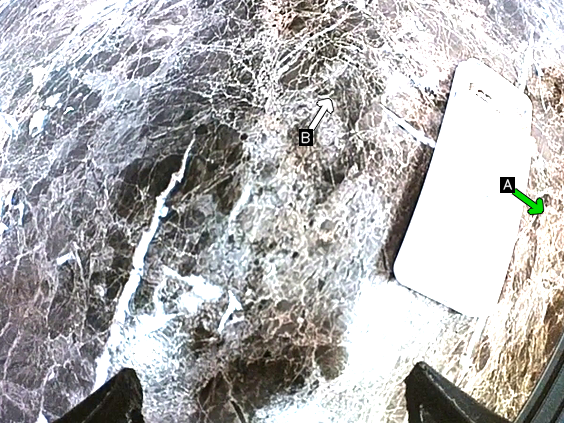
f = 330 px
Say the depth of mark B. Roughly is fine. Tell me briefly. 16 cm from the camera.
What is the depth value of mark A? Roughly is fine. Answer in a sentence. Mark A sits about 16 cm away.
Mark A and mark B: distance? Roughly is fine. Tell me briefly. About 14 cm apart.
